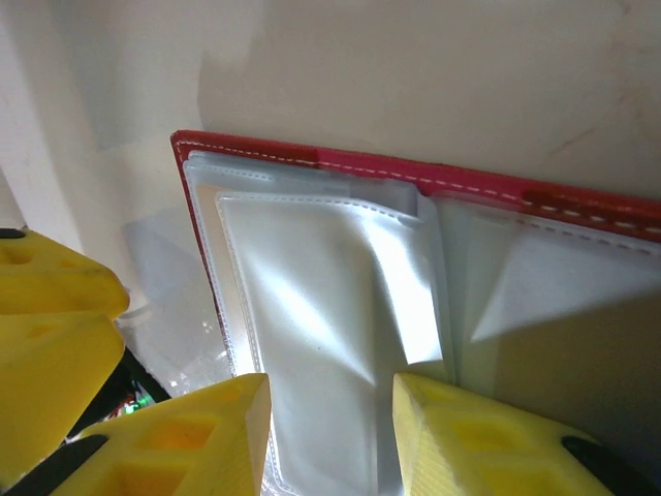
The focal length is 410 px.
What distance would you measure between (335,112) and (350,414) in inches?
2.86

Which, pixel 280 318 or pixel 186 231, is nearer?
pixel 280 318

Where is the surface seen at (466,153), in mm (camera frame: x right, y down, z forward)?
(22, -15, 64)

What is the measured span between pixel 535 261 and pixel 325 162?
4.4cm

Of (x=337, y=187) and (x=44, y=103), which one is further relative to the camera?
(x=44, y=103)

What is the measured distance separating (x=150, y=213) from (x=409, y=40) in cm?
14.6

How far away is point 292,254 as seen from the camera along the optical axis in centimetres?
9.1

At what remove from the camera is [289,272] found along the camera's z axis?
0.311 feet

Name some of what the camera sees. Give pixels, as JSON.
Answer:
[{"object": "clear pockets", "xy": [321, 300]}]

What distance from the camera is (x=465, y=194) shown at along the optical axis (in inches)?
2.58

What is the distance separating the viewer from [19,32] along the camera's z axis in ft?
0.690

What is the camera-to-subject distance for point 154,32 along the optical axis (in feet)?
0.380

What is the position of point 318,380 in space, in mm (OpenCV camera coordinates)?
(-3, 35, 106)

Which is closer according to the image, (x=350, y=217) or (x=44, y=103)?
(x=350, y=217)

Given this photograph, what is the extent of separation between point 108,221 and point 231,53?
0.173 meters

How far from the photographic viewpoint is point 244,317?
12.8cm

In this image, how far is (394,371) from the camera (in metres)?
0.088

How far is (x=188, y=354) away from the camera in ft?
0.731
